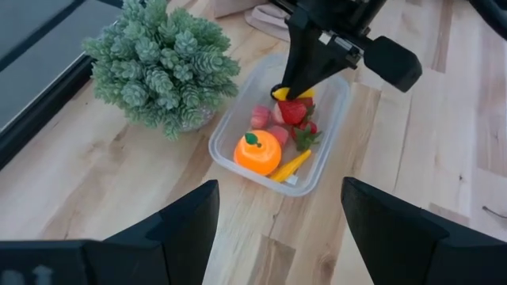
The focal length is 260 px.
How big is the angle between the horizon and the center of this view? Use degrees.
62
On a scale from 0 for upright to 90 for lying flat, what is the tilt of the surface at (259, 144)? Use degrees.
87
